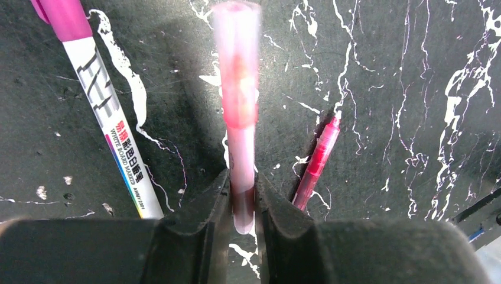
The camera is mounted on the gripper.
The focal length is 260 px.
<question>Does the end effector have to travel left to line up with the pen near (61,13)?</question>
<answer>Yes.</answer>
